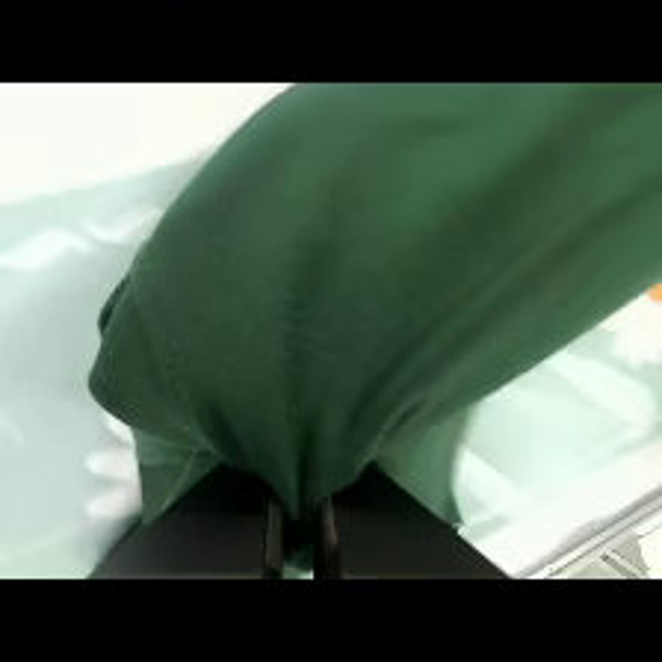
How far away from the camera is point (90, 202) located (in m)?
0.248

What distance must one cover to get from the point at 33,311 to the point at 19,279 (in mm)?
13

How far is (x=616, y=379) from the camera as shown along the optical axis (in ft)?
1.489

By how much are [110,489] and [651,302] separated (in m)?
0.346

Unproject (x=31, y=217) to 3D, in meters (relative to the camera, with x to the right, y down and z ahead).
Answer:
(-0.094, -0.042, 0.240)

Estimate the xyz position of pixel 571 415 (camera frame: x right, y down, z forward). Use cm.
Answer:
(16.4, 4.5, 44.2)

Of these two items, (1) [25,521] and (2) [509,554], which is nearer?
(1) [25,521]

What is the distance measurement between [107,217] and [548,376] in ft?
0.907

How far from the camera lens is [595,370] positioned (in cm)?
43.9

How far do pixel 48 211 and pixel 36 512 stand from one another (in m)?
0.117

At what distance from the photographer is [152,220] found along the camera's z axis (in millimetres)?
261

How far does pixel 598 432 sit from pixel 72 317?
35.1 centimetres

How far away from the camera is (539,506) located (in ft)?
1.500

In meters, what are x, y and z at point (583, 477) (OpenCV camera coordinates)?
(0.183, 0.090, 0.472)

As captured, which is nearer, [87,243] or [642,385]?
[87,243]

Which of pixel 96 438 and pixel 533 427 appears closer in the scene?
pixel 96 438

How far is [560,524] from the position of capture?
47.7 centimetres

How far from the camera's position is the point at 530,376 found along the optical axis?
0.410 metres

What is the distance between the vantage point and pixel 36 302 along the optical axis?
0.249 metres

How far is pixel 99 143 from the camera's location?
24.4 cm
